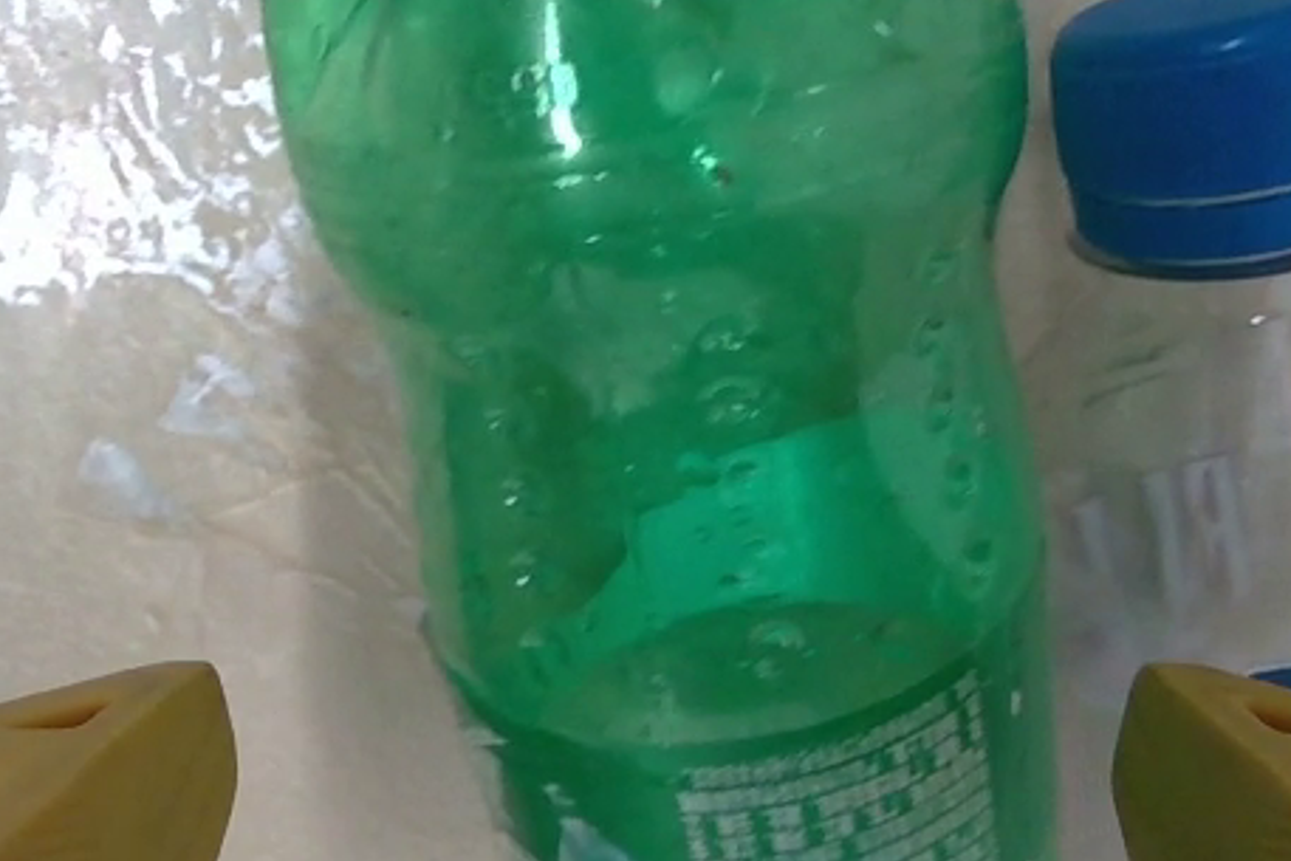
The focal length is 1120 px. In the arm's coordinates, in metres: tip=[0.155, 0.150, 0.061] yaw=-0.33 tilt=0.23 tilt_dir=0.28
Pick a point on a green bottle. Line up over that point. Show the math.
Green bottle: at (701, 461)
Spot straight below the gripper: (673, 713)
Offset right in the image ≈ 0.002 m
Offset up in the image ≈ 0.025 m
Image right, in the arm's axes = (cos(yaw), sin(yaw)) = (cos(-0.33), sin(-0.33)) = (0.946, -0.324)
Image up, in the arm's axes = (-sin(yaw), cos(yaw)) = (0.324, 0.946)
Move = offset right × image right + offset up × image up = 0.002 × (0.946, -0.324) + 0.025 × (0.324, 0.946) = (0.010, 0.023) m
Goal = tip + move = (0.155, 0.150) + (0.010, 0.023) = (0.165, 0.173) m
Distance to move = √(0.010² + 0.023²) = 0.025 m
Lined up before the move (within 0.02 m)? 0.025 ≥ 0.02, so no
